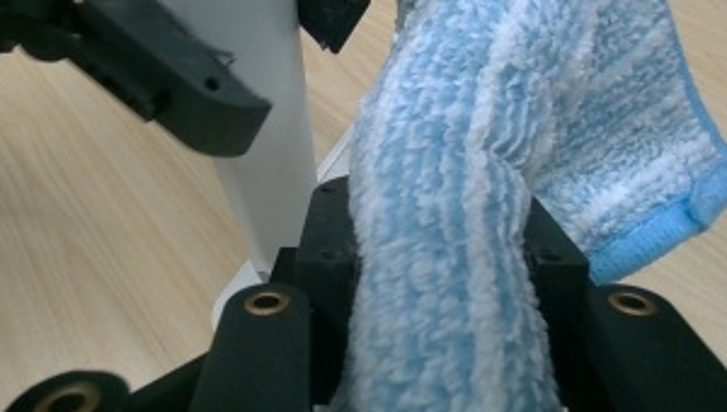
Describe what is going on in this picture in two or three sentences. Black gripper jaws are holding a fluffy blue-and-white cloth, which hangs over toward the right. Behind it are a pale grey post and a light wood-grain surface. Another black mechanical part reaches in from the upper left.
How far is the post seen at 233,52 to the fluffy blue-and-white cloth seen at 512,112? The estimated distance from the fluffy blue-and-white cloth seen at 512,112 to the post seen at 233,52 is 2.6 in.
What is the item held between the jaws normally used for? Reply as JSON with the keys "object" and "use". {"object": "cloth", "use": "wiping and drying surfaces"}
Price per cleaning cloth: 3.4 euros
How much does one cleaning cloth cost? One cleaning cloth costs 3.4 euros.
